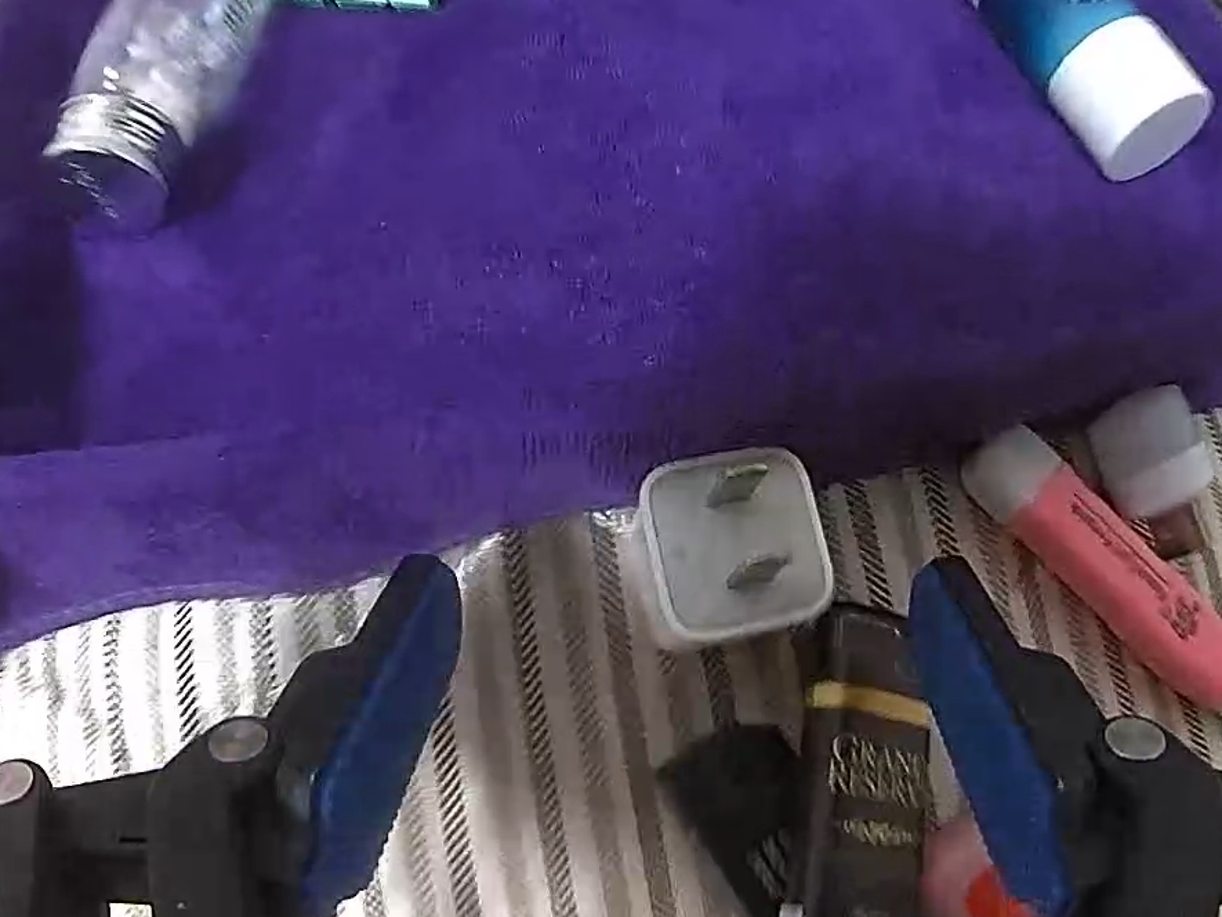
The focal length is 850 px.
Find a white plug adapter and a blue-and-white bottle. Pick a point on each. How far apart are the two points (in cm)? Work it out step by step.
White plug adapter: pixel (733, 547), depth ≈ 12.1 cm
Blue-and-white bottle: pixel (1085, 36), depth ≈ 18.2 cm
Gap in the image plane ≈ 13.9 cm
Depth gap = 18.2 − 12.1 = 6.1 cm
Distance = √(gap in the image plane² + depth gap²) = √(13.9² + 6.1²) = 15.2 cm
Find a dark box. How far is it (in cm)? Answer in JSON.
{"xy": [858, 830], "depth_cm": 11.0}
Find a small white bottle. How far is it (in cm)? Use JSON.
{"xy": [1148, 457], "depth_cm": 14.5}
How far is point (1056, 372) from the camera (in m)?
0.133
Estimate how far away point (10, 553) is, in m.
0.107
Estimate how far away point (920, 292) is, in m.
0.173
